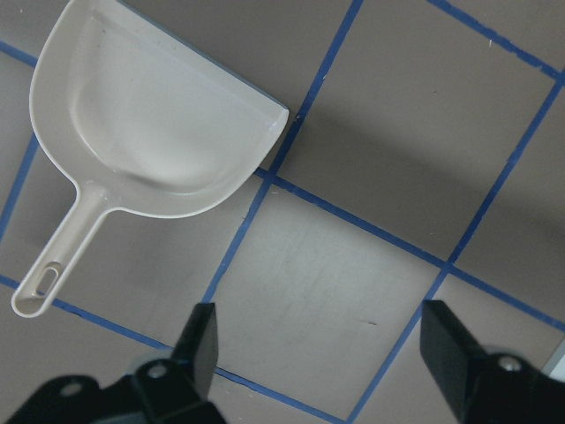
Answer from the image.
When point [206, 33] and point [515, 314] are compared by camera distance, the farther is point [515, 314].
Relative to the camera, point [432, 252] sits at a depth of 48.4 cm.
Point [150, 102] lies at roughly 42.4 cm from the camera.
